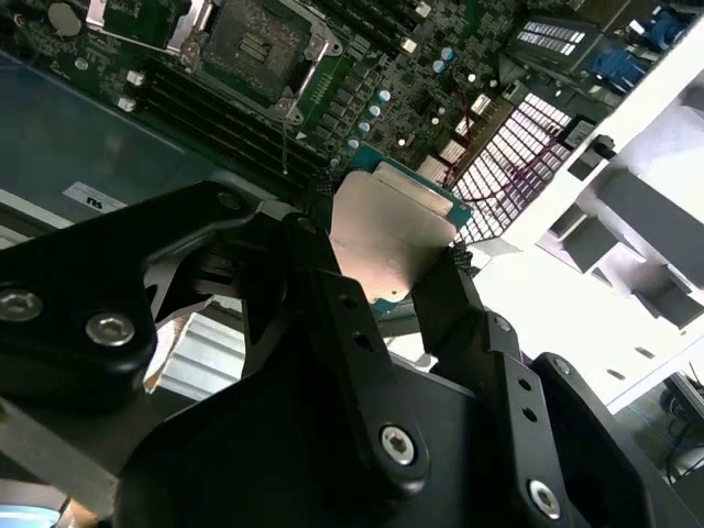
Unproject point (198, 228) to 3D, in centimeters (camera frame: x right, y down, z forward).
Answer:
(-3.2, -0.7, 9.1)

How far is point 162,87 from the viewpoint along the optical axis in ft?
1.01

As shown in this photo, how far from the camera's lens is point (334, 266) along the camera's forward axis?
0.10 m

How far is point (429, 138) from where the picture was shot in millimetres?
325

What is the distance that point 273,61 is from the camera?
29.8 cm

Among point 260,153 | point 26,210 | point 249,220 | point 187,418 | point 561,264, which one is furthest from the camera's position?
point 561,264

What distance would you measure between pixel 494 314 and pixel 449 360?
1.8 centimetres

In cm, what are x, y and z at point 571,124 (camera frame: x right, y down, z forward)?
(10.1, -6.3, 19.7)

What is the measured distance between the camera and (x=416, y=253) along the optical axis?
0.15 meters

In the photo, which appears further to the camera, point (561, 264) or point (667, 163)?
point (561, 264)

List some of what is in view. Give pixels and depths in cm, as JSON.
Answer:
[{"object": "cpu", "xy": [387, 226], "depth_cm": 14.5}]

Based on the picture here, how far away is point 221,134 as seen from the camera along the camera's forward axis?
0.33m

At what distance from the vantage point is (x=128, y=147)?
1.061ft

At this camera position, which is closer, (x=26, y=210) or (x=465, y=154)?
(x=26, y=210)

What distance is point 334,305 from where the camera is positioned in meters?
0.08

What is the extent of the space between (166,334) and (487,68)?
0.38 metres

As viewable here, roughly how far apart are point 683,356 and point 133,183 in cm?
57.5

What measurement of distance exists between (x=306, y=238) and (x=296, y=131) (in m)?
0.24
